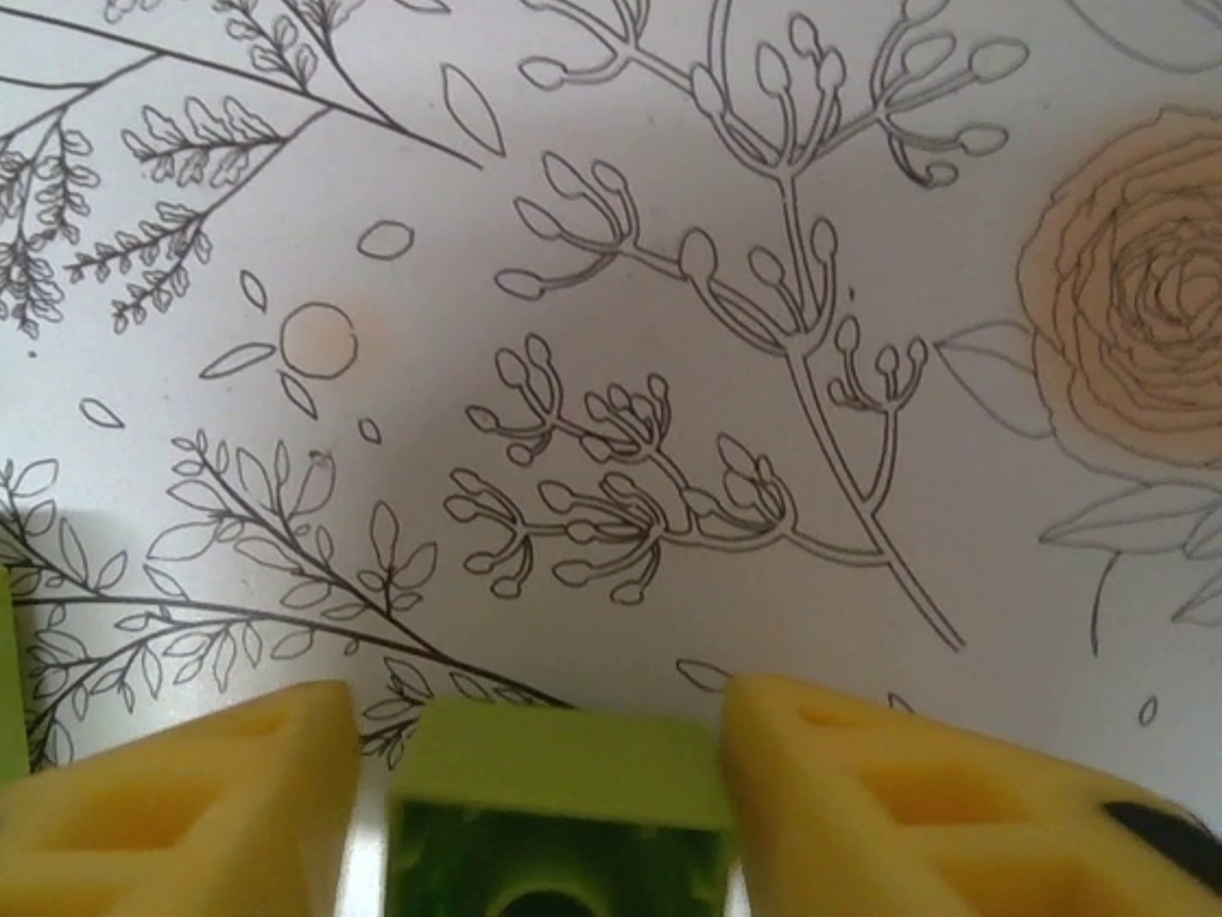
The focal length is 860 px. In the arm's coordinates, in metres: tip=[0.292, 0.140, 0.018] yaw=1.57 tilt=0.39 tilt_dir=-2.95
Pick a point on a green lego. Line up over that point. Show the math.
Green lego: at (526, 808)
Where the gripper would land: (540, 717)
Gap right in the image ≈ 0.000 m
Gap up in the image ≈ -0.001 m
Image right, in the arm's axes = (cos(yaw), sin(yaw)) = (cos(1.57), sin(1.57)) = (0.001, 1.000)
Image up, in the arm's axes = (-sin(yaw), cos(yaw)) = (-1.000, 0.001)
Move = gap right × image right + gap up × image up = 0.000 × (0.001, 1.000) + (-0.001) × (-1.000, 0.001) = (0.001, 0.000) m
Target = tip + move = (0.292, 0.140) + (0.001, 0.000) = (0.293, 0.140) m
Length of the move = √(0.001² + 0.000²) = 0.001 m
Lined up to begin with (within 0.02 m)? 0.001 < 0.02, so yes
